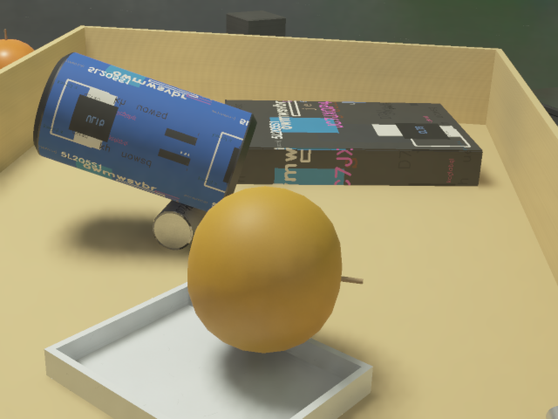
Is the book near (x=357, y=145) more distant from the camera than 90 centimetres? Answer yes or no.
No.
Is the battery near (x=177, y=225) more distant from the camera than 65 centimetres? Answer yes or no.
No.
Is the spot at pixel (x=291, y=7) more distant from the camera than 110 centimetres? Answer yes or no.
Yes.
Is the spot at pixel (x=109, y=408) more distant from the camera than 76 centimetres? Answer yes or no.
No.
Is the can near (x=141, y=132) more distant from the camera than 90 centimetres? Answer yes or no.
No.
